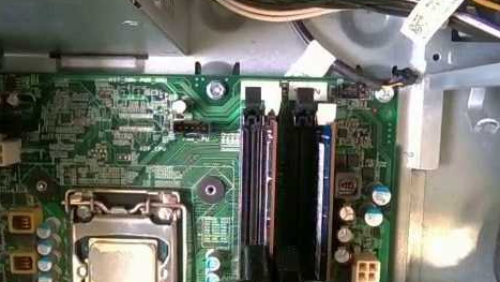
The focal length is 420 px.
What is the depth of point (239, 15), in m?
0.19
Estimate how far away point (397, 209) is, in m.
0.20
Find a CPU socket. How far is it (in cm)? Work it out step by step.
Location: (130, 250)
Edges: (72, 258), (185, 250)
Apparent size = √((185 − 72)² + (258 − 250)²) = 113 px
Actual size ≈ 5.0 cm
Depth = focal length × actual size ÷ apparent size = 420 × 5.0 ÷ 113 = 18.6 cm
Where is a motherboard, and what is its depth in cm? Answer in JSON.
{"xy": [58, 198], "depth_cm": 18.7}
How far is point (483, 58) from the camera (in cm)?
18.3
